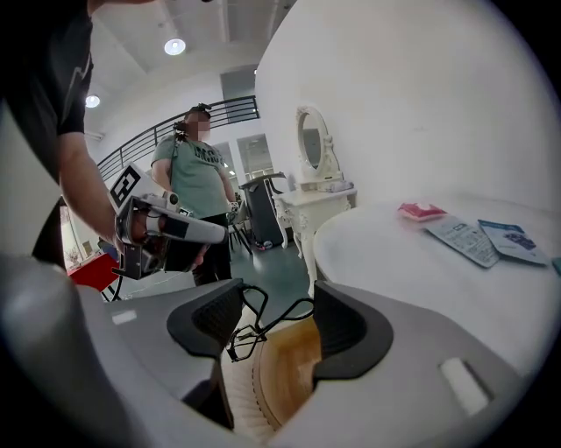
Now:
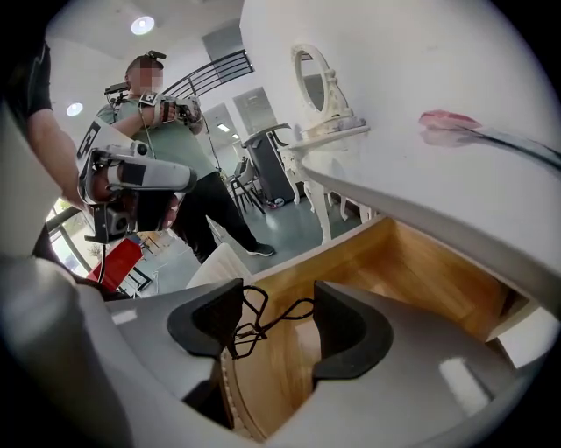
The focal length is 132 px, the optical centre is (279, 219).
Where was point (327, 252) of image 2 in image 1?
hidden
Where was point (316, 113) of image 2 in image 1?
[311, 170]
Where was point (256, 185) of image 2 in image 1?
[246, 225]
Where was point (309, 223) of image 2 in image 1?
[296, 268]
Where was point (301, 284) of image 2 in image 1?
[302, 335]
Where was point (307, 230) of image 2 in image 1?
[292, 275]
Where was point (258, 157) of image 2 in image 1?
[252, 200]
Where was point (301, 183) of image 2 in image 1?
[290, 229]
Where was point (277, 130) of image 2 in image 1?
[273, 179]
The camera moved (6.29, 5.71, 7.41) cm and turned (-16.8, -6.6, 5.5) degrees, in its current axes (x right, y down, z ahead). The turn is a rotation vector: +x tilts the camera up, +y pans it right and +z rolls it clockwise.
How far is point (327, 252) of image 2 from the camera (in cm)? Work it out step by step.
Same point in image 1: hidden, so can't triangulate
Depth by eye ≈ 19.0 cm
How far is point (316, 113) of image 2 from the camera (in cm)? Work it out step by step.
Same point in image 1: (311, 170)
Lens distortion: too large to triangulate
Depth by eye ≈ 97.9 cm
